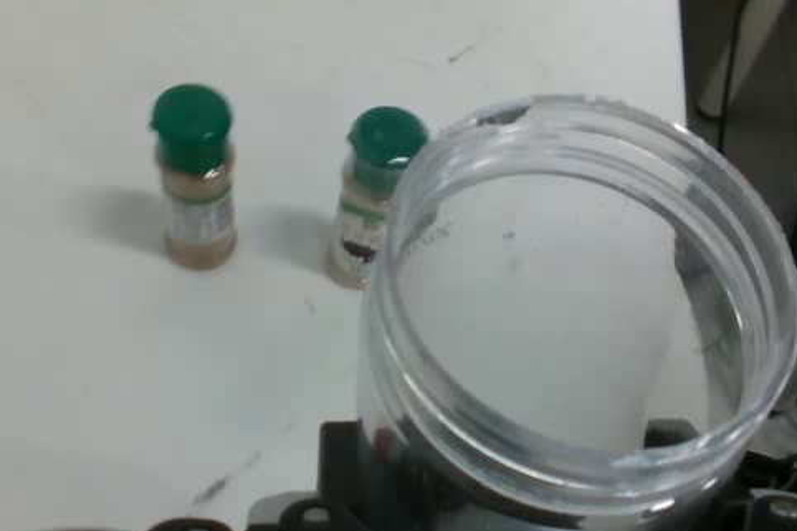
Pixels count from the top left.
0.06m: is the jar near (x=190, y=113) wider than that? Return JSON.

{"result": false}

